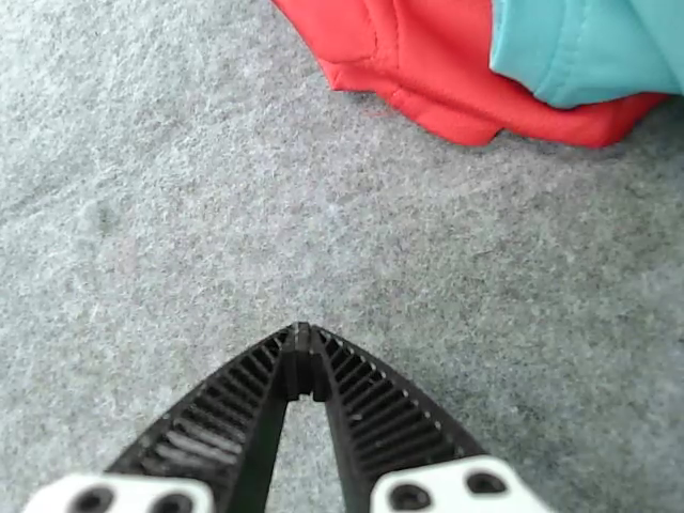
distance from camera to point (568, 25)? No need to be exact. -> 11 cm
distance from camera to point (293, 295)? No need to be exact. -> 16 cm
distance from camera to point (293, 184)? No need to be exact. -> 16 cm
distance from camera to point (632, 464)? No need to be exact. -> 12 cm
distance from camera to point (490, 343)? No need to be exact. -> 13 cm
